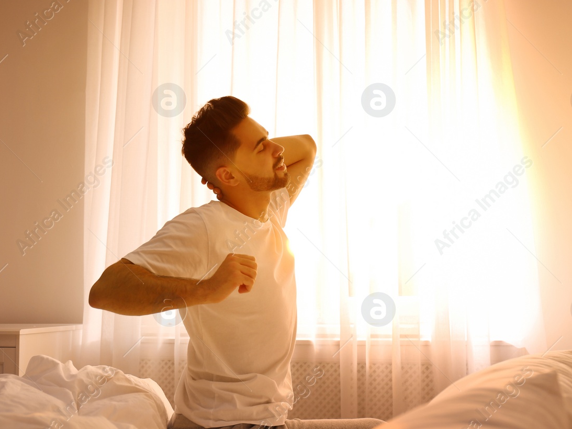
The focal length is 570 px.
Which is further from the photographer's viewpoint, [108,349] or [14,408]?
[108,349]

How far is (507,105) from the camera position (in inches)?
109

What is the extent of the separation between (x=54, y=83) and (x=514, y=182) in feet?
8.32

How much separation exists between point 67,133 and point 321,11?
1554mm

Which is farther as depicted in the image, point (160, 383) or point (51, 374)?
point (160, 383)

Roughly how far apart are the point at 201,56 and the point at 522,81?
168cm

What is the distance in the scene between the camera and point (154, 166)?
9.50ft

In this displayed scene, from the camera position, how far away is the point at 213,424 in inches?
53.7

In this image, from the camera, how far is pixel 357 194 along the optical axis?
2780 millimetres

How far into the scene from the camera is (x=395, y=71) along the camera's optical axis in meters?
2.85

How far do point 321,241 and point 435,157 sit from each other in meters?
0.69

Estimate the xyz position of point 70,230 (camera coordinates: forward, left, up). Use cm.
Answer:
(311, 119, -9)

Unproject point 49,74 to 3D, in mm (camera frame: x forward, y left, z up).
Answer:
(3204, 1355, 805)

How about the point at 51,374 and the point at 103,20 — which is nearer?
the point at 51,374

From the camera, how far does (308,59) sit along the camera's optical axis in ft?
9.60

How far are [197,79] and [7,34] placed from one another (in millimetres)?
1257

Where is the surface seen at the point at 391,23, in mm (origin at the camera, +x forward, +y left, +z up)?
(2866, -535, 966)

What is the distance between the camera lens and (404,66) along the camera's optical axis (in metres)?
2.87

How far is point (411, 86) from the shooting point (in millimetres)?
2832

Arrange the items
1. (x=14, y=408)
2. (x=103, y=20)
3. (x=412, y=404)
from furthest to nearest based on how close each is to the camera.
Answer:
(x=103, y=20) → (x=412, y=404) → (x=14, y=408)

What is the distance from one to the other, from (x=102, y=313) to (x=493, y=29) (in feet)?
7.94

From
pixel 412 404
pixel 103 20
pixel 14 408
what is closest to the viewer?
pixel 14 408

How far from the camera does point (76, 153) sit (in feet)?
10.3
